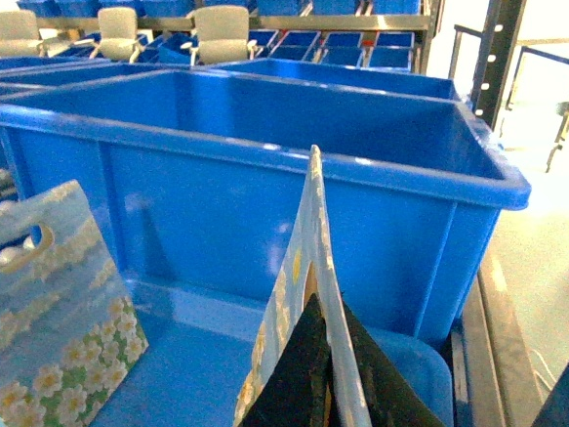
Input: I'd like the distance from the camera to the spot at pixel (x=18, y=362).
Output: 0.229m
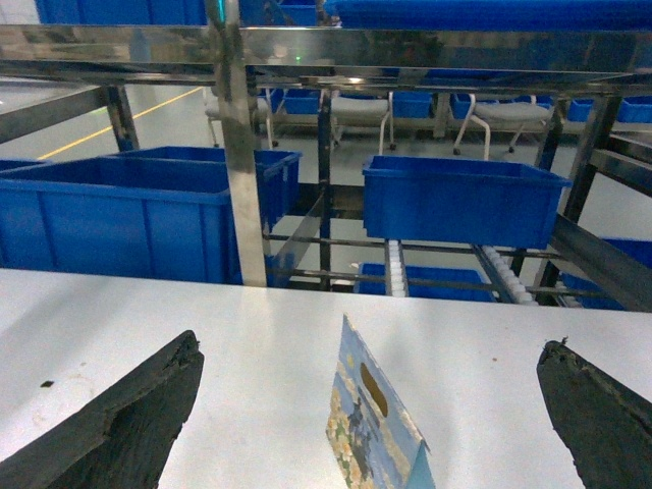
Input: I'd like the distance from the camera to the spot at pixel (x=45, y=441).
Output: 0.064m
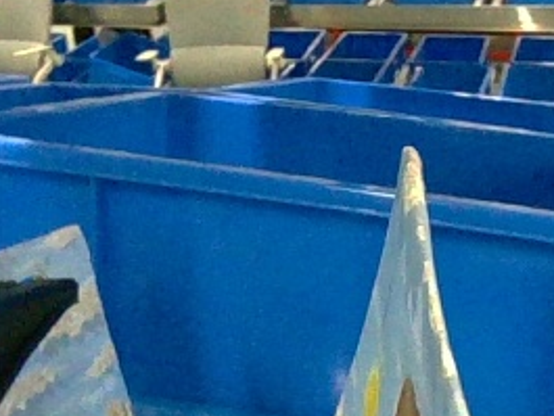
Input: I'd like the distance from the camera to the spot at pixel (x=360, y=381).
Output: 0.155m
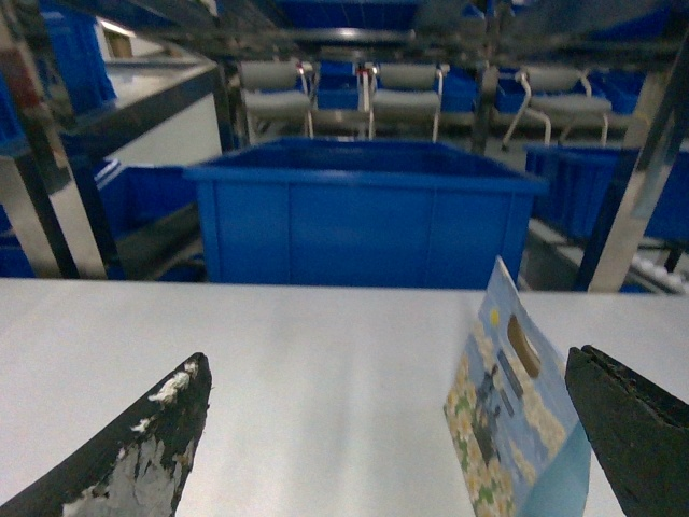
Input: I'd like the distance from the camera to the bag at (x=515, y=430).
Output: 0.257m
